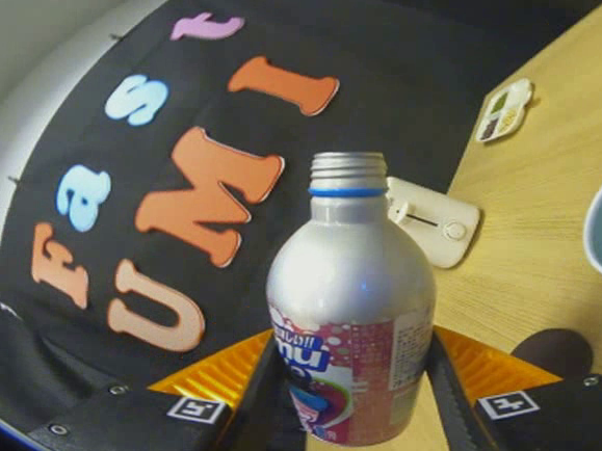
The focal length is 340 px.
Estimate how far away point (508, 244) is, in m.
0.352
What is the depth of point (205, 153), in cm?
73.3
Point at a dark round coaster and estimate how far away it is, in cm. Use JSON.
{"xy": [554, 350], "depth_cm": 20.9}
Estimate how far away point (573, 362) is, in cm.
18.3
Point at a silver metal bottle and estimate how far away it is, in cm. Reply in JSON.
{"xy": [348, 293], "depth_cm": 9.9}
